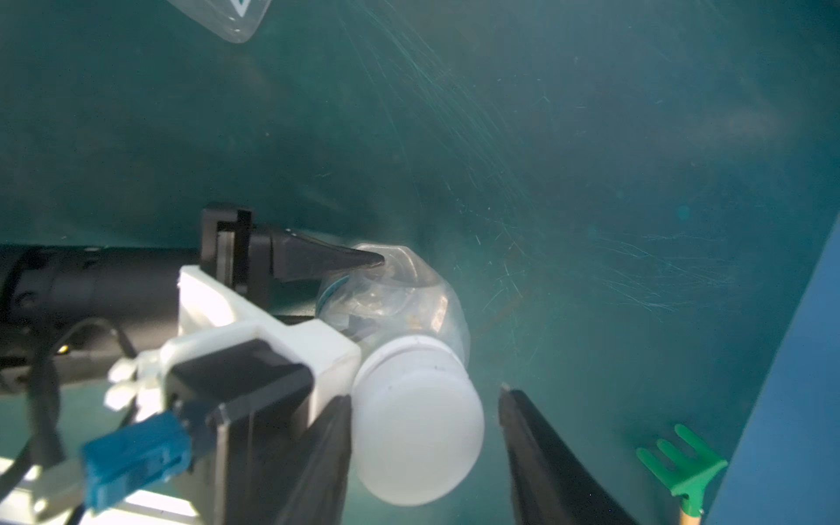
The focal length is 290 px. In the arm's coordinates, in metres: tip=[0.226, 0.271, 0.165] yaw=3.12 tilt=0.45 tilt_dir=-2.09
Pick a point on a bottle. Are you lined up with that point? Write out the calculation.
Bottle: pixel (400, 387)
Going straight down, the gripper lands at: (421, 412)
Offset right in the image ≈ -0.007 m
Offset up in the image ≈ 0.009 m
Image right, in the arm's axes = (cos(yaw), sin(yaw)) = (cos(3.12), sin(3.12)) = (-1.000, 0.022)
Image up, in the arm's axes = (-sin(yaw), cos(yaw)) = (-0.022, -1.000)
Move = offset right × image right + offset up × image up = -0.007 × (-1.000, 0.022) + 0.009 × (-0.022, -1.000) = (0.007, -0.009) m
Target = tip + move = (0.226, 0.271) + (0.007, -0.009) = (0.233, 0.262) m
Distance to move = √(0.007² + (-0.009)²) = 0.011 m
Lined up (within 0.02 m)? 0.011 < 0.02, so yes
